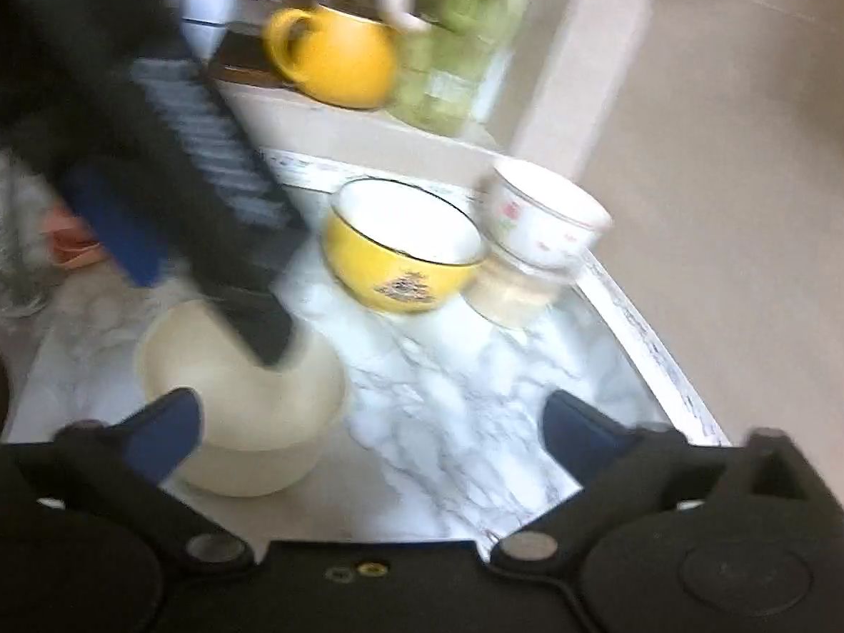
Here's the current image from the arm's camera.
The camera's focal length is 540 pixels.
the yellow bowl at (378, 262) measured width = 11.6 centimeters
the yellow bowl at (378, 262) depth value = 37.2 centimeters
